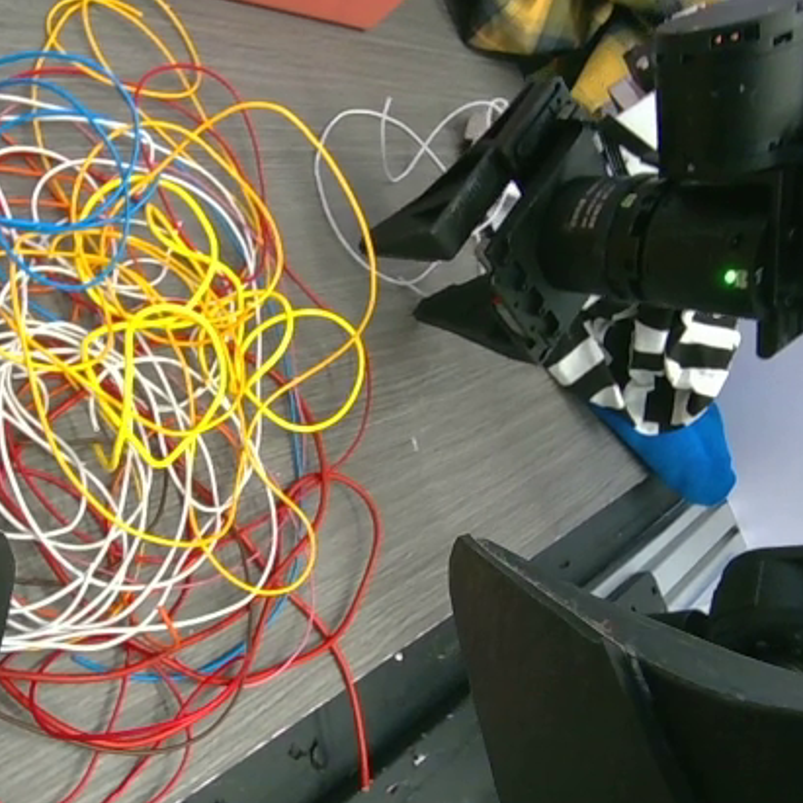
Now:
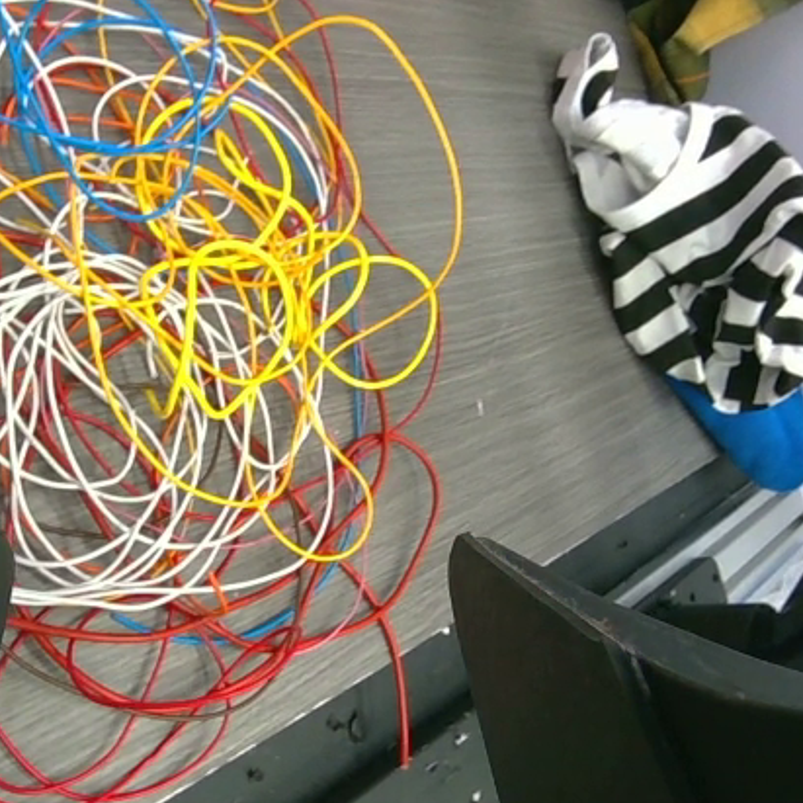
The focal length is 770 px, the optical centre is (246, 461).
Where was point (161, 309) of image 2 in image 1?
[101, 369]
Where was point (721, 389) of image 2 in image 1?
[641, 413]
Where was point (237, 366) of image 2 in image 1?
[177, 418]
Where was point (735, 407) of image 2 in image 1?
[655, 428]
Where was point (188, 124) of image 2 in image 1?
[120, 200]
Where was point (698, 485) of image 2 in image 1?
[632, 504]
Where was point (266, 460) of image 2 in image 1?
[212, 503]
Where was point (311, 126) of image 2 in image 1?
[236, 195]
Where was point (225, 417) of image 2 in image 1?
[168, 465]
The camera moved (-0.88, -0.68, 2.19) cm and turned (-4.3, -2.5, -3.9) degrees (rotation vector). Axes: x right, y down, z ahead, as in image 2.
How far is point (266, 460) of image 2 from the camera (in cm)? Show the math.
Same point in image 1: (212, 503)
Lens distortion: small
With the camera's turn undone = (212, 503) rotated by (4.3, 2.5, 3.9) degrees = (245, 444)
Shift in x = 245 - 266 = -21 px
Pixels from centre = 245 - 246 = -1 px
Depth = (focal length * move right - pixels from centre * move ahead) / shift = (770 * (-0.88) - (-1) * 2.19) / (-21) = (-677.6 - (-2.19)) / (-21) = -675.41 / (-21) = 32.2 cm
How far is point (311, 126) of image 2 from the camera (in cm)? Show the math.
Same point in image 1: (236, 195)
Lens distortion: small
With the camera's turn undone = (236, 195) rotated by (4.3, 2.5, 3.9) degrees = (290, 129)
Shift in x = 290 - 311 = -21 px
Pixels from centre = 290 - 246 = 44 px
Depth = (focal length * move right - pixels from centre * move ahead) / shift = (770 * (-0.88) - 44 * 2.19) / (-21) = (-677.6 - 96.36) / (-21) = -773.96 / (-21) = 36.9 cm
